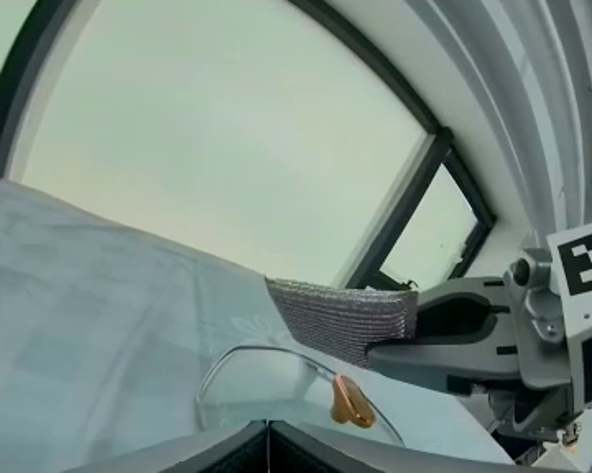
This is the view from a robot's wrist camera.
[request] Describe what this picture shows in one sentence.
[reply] A grey robotic gripper holds a ridged grey pad above a pale covered table, near a clear lid with a brown knob, with a large window behind.
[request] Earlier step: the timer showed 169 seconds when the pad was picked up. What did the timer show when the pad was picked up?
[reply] 169 seconds
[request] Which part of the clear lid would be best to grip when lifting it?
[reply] Knob
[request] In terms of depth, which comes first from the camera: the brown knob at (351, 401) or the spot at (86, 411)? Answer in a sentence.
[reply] The spot at (86, 411) is nearer.
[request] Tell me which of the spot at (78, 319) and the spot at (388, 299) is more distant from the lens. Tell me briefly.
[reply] The spot at (78, 319).
